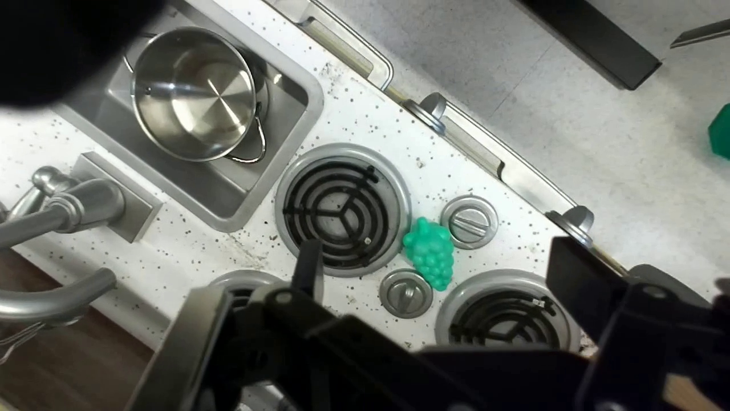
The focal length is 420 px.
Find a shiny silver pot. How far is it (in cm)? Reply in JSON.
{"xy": [194, 90], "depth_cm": 41.8}
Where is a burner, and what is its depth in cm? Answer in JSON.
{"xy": [343, 206], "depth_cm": 40.3}
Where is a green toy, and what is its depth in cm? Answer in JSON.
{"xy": [426, 241], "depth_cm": 37.1}
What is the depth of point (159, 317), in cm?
47.0
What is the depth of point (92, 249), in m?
0.459
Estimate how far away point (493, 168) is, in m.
0.502
